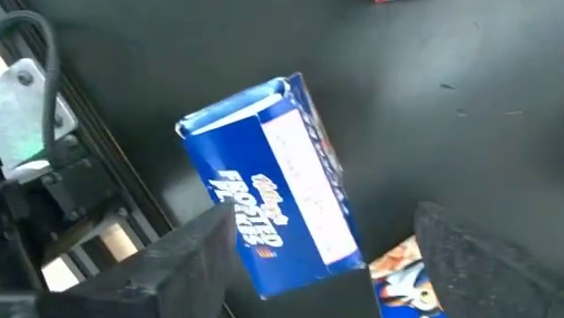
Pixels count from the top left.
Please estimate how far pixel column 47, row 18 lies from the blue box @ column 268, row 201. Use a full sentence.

A straight line from pixel column 47, row 18 to the blue box @ column 268, row 201 would be 0.210 meters long.

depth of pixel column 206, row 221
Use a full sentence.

In camera coordinates, pixel column 206, row 221 has a depth of 0.089 meters.

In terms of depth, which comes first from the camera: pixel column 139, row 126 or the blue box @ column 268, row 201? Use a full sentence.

Weighing pixel column 139, row 126 against the blue box @ column 268, row 201 for camera distance, the nearer is the blue box @ column 268, row 201.

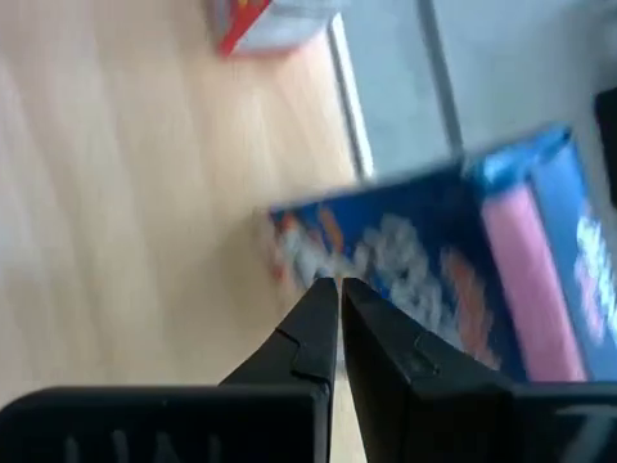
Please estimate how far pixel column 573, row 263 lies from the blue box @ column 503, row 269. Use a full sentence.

A straight line from pixel column 573, row 263 to the blue box @ column 503, row 269 would be 0.022 meters long.

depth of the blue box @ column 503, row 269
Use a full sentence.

In camera coordinates, the blue box @ column 503, row 269 has a depth of 0.095 meters.

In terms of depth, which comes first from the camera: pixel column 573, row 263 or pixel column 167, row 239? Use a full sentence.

Weighing pixel column 573, row 263 against pixel column 167, row 239 for camera distance, the nearer is pixel column 573, row 263.

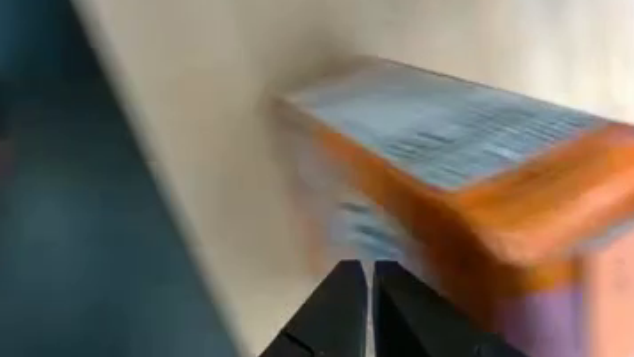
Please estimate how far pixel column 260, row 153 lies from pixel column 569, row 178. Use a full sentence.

A straight line from pixel column 260, row 153 to pixel column 569, row 178 would be 0.114 meters long.

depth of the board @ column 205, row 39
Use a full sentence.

In camera coordinates, the board @ column 205, row 39 has a depth of 0.176 meters.

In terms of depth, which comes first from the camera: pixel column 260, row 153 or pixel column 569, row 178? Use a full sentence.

Weighing pixel column 260, row 153 against pixel column 569, row 178 for camera distance, the nearer is pixel column 569, row 178.

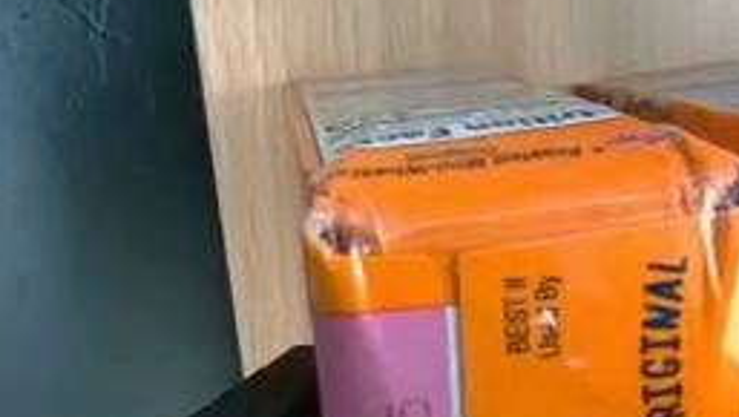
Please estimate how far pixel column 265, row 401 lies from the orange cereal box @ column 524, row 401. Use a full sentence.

A straight line from pixel column 265, row 401 to the orange cereal box @ column 524, row 401 would be 0.025 meters long.

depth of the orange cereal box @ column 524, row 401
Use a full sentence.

In camera coordinates, the orange cereal box @ column 524, row 401 has a depth of 0.081 meters.

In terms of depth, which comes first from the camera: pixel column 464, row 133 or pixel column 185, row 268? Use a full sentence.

Weighing pixel column 464, row 133 against pixel column 185, row 268 for camera distance, the nearer is pixel column 464, row 133.

